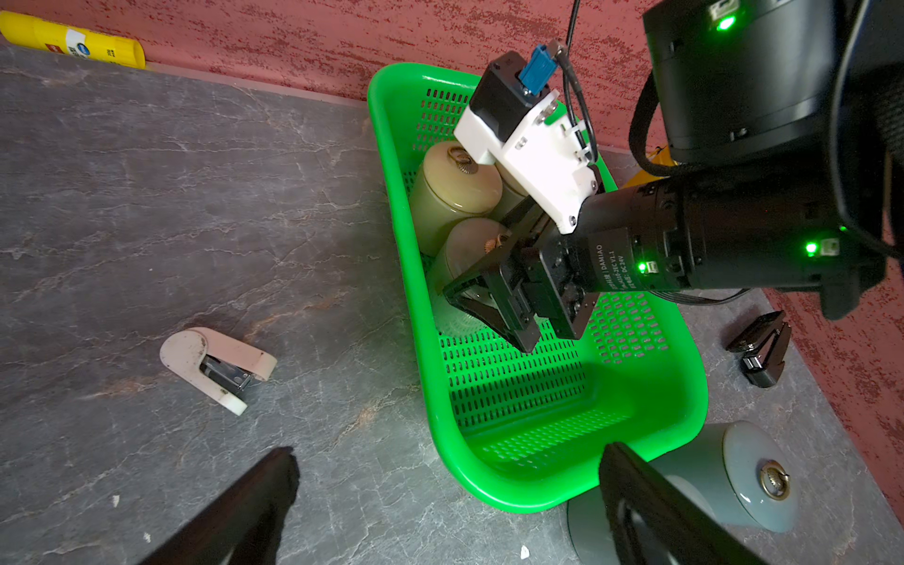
Quick one: fingertip distance to the beige stapler at (212, 359)? Use a full sentence.
Measured at the fingertips, my distance to the beige stapler at (212, 359) is 21.5 centimetres.
Determine whether the green basket at (525, 416) is positioned to the right of the gripper in the frame. Reply YES or NO.
YES
How far must I push the gripper forward so the fingertips line up with the green basket at (525, 416)? Use a full sentence.
Looking down the gripper's axis, the fingertips are behind the green basket at (525, 416) by 16.1 centimetres.
